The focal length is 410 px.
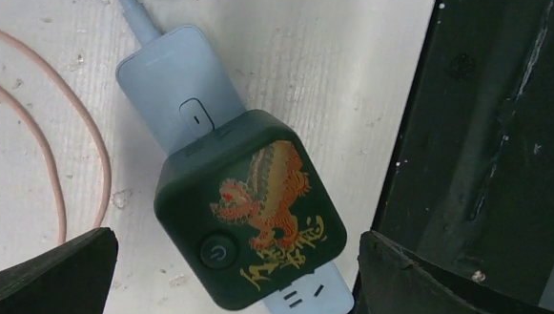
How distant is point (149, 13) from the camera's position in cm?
20.0

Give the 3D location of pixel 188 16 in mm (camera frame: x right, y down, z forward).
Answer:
(-44, -68, 204)

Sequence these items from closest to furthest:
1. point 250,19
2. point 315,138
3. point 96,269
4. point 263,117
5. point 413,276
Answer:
point 413,276, point 96,269, point 263,117, point 250,19, point 315,138

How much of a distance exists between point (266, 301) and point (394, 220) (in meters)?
0.093

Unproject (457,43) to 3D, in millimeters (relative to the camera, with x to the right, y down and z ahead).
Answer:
(98, -61, 236)

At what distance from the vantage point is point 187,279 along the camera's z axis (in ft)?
0.766

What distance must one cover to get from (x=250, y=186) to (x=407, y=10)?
0.145 m

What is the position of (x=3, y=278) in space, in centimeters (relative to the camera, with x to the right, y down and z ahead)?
(-6.4, 2.8, 8.9)

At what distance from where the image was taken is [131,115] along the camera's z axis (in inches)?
8.19

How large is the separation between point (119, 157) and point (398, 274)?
0.156 m

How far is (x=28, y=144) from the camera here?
20.1cm

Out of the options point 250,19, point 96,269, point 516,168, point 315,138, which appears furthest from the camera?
point 516,168

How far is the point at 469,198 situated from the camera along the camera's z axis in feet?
0.847

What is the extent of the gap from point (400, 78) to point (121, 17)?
0.149m

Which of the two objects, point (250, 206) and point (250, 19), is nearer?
point (250, 206)

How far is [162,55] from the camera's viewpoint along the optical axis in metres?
0.180

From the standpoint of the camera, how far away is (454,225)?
26.1 centimetres

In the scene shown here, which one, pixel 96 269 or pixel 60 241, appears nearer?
pixel 96 269

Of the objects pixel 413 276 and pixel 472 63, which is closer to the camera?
pixel 413 276

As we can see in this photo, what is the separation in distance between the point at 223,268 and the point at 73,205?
11.3 cm

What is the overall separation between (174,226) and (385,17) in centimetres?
15.9

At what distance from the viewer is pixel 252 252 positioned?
5.68 inches

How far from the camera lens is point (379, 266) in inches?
4.87
